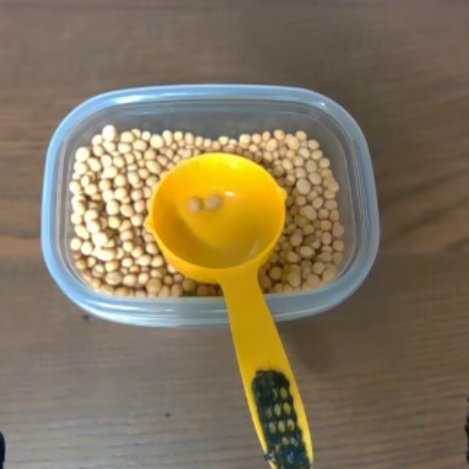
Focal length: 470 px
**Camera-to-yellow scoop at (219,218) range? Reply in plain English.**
Maybe 254 mm.

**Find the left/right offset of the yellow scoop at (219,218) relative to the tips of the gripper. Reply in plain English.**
1 mm to the right, roughly.

